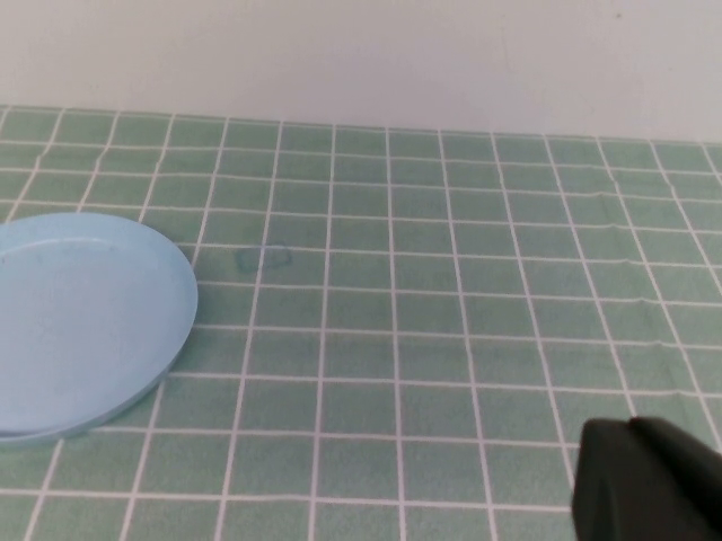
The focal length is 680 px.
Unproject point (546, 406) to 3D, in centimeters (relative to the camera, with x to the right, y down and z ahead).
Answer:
(12.0, 7.8, 42.2)

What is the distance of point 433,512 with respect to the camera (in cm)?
37.0

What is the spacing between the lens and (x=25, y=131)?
593 mm

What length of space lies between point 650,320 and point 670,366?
4.0 centimetres

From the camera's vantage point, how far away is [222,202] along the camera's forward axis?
54.3 centimetres

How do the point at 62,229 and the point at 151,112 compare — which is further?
the point at 151,112

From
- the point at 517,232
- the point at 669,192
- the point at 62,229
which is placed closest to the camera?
the point at 62,229

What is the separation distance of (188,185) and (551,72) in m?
0.320

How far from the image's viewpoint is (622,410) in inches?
16.65

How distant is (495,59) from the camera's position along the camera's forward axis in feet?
1.893

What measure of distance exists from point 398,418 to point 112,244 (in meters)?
0.245

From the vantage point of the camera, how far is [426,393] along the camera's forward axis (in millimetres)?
424

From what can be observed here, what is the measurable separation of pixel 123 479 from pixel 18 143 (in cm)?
34.4

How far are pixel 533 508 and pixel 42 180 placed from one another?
1.439 feet

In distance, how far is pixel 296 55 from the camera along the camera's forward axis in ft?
1.892

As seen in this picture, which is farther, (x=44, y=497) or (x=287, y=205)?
(x=287, y=205)

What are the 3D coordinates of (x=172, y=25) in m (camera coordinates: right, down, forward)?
(-0.146, -0.208, 0.559)

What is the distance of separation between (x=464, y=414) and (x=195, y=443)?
0.159 m

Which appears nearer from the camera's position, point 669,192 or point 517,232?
point 517,232

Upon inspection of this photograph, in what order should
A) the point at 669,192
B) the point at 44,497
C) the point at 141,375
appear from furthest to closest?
the point at 669,192, the point at 141,375, the point at 44,497

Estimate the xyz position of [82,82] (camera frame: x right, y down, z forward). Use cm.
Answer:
(-23.4, -17.3, 60.1)

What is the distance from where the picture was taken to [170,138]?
0.598 m

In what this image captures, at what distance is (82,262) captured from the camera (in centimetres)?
48.5
